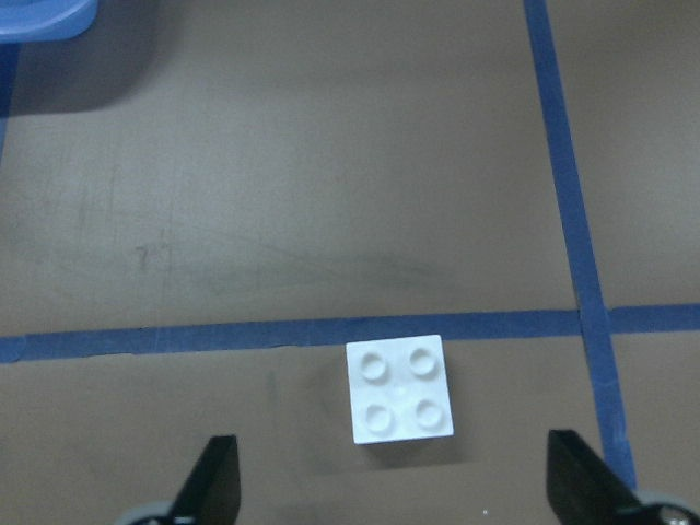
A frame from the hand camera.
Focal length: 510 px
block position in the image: (399,387)
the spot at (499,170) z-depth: 21 cm
